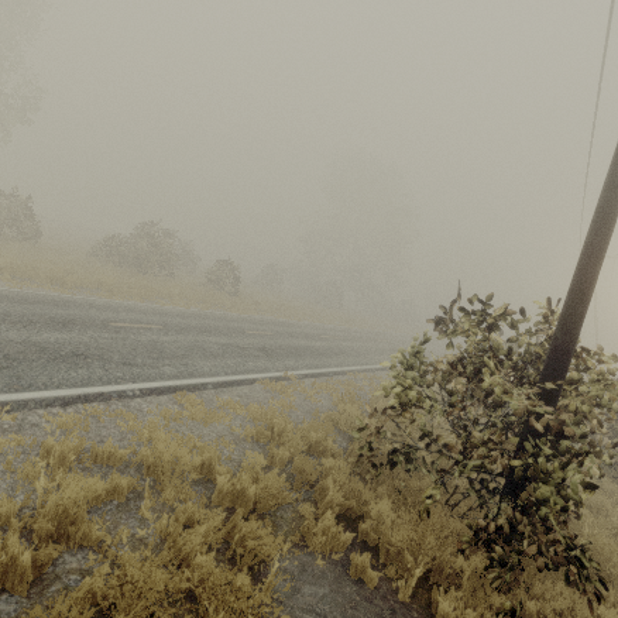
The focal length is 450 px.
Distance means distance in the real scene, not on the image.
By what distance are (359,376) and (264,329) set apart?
15.3ft

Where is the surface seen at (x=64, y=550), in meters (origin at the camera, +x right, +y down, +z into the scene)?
(-2.21, 2.15, 4.25)

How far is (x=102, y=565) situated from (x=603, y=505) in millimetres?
10107

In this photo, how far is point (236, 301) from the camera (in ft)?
82.1

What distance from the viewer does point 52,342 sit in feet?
29.6

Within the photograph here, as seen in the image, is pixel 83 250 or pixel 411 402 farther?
pixel 83 250

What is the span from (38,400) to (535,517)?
675 cm

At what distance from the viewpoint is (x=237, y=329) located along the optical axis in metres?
16.9

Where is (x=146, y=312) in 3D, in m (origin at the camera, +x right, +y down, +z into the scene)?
(-5.42, 0.06, 15.00)

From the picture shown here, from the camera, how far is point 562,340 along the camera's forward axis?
5.62m

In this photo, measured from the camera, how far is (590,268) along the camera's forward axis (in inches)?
217

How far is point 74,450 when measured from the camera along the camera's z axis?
5510mm

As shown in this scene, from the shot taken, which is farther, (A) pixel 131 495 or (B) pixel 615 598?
(B) pixel 615 598

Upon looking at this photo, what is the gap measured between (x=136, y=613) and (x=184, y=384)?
5.76 m

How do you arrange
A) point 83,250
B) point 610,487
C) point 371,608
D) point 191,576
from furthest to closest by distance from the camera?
1. point 83,250
2. point 610,487
3. point 371,608
4. point 191,576

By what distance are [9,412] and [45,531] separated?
279 cm

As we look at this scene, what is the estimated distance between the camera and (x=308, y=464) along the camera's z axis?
6742 mm

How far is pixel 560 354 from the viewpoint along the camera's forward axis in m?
5.62

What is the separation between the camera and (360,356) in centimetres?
1991

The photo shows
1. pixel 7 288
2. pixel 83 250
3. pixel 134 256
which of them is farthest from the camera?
pixel 83 250

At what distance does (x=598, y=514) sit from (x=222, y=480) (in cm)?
806
